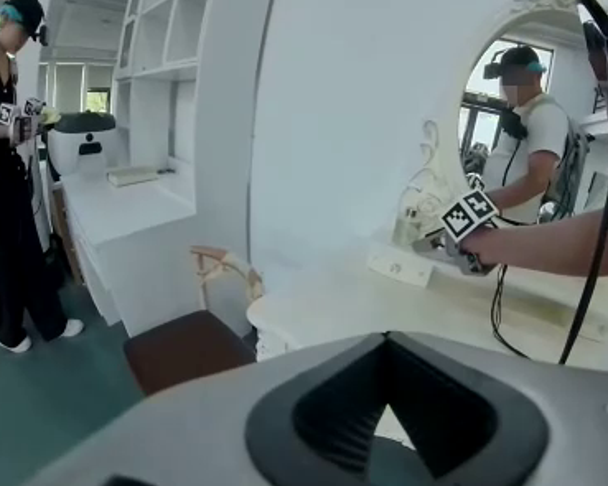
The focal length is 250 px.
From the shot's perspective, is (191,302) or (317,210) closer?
(317,210)

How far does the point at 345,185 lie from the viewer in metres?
0.81

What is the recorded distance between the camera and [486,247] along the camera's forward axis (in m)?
0.37

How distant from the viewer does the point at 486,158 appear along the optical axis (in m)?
0.54

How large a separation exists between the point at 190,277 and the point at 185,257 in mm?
95

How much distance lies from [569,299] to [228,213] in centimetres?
122.5

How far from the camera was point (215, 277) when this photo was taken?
35.57 inches

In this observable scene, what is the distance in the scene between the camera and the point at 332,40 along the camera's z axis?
0.67m

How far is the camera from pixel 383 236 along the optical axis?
0.69m

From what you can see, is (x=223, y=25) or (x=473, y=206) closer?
(x=473, y=206)

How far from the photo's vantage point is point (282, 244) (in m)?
1.10

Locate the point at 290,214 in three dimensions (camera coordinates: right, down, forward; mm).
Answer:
(-55, -112, 1012)

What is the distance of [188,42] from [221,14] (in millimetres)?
269

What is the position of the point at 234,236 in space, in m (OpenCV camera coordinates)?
(-0.313, -0.027, 1.152)

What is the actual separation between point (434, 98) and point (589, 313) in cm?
71.7

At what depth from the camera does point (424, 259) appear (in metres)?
0.57

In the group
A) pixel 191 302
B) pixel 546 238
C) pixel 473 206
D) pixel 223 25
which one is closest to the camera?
pixel 546 238

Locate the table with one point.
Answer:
[340,294]
